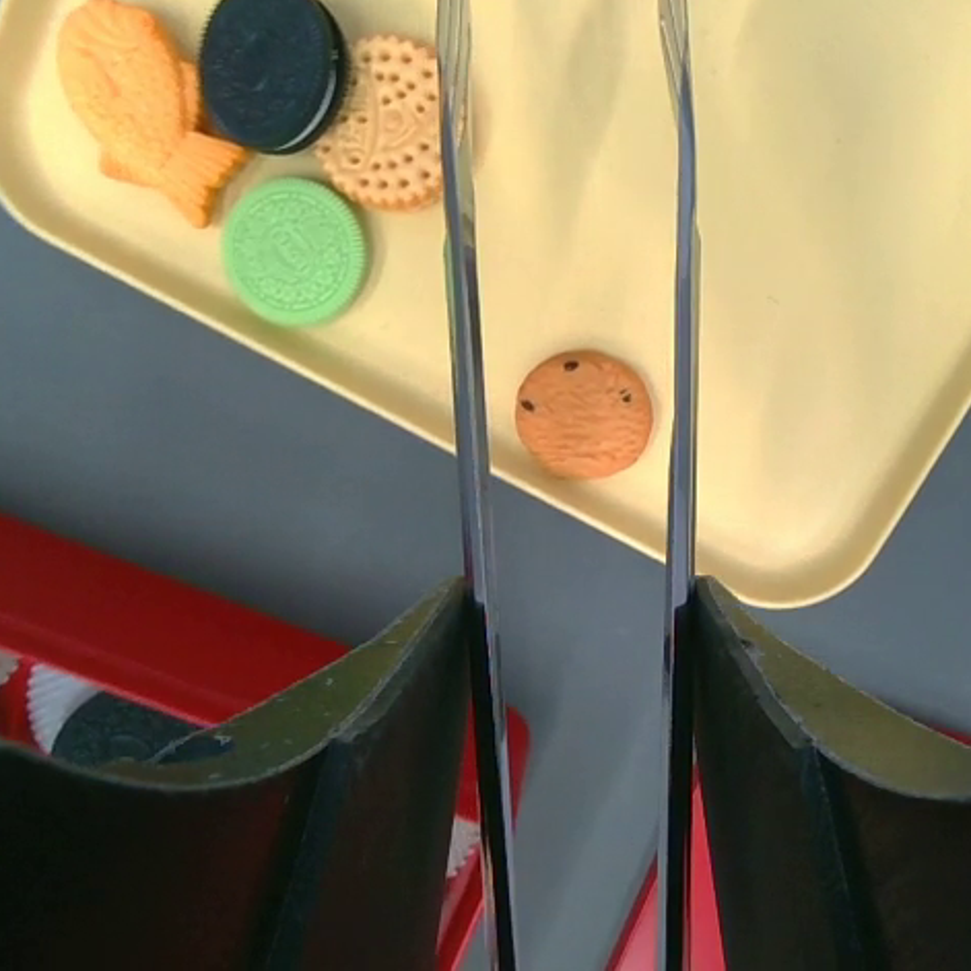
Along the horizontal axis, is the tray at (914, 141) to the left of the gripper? nope
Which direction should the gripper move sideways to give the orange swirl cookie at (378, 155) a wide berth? right
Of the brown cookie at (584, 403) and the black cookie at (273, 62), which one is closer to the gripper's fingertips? the brown cookie
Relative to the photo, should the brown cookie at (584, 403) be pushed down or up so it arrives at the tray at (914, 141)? up
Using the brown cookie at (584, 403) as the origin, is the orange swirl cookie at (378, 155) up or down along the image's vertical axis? up
